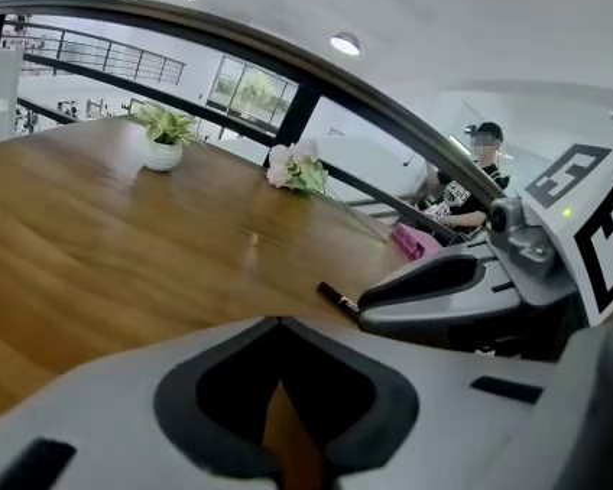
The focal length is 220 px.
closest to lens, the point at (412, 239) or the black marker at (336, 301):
black marker at (336, 301)
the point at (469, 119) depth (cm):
266.9
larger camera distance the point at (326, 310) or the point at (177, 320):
point at (326, 310)
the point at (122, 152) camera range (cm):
22.6
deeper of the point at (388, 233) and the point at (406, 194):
point at (406, 194)
